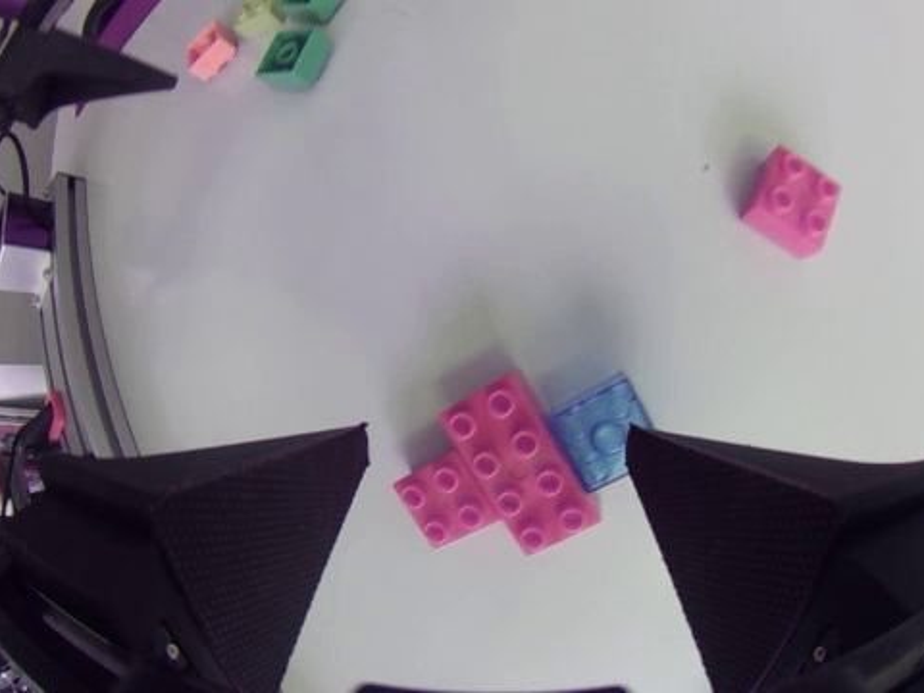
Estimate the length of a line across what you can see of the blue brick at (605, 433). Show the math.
Real size ≈ 3.1 cm
Opposite edges: (568, 456), (646, 410)
Size in the image = √((646 - 568)² + (456 - 410)²) = 91 px
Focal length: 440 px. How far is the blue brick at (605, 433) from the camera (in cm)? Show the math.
Distance from the camera = focal length · real size / size in the image = 440 · 3.1 / 91 = 15.0 cm
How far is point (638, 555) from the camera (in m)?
0.154
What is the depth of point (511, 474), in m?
0.145
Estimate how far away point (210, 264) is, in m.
0.205
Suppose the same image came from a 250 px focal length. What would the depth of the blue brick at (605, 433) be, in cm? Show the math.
Distance from the camera = focal length · real size / size in the image = 250 · 3.1 / 91 = 8.5 cm
